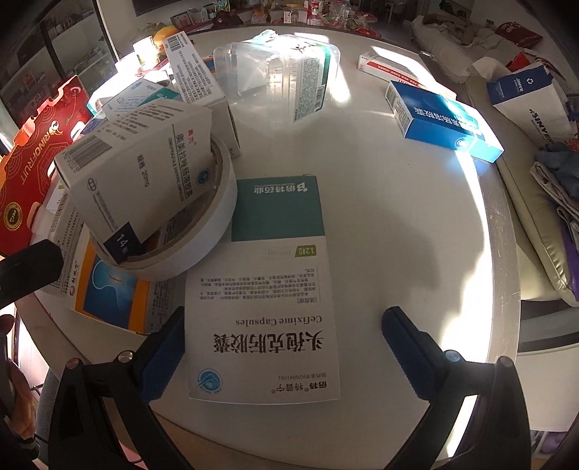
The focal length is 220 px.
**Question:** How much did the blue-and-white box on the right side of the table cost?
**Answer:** I can't tell its price from the photo.

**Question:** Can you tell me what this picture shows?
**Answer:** It shows a rounded pale tabletop cluttered with medicine-style boxes, a roll of tape and a clear plastic container, with my gripper's dark fingers reaching in from the bottom.

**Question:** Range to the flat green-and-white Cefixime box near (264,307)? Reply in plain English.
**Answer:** Close to 95 mm.

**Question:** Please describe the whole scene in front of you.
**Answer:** I'm looking down at a glossy, pale table with a rounded edge, where a green-and-white box lies flat near my gripper. To the left are more boxes piled around a white roll of tape, and a clear plastic container and a blue-and-white box sit farther back. Beyond the table on the right is a light-coloured seat with a few things on it.

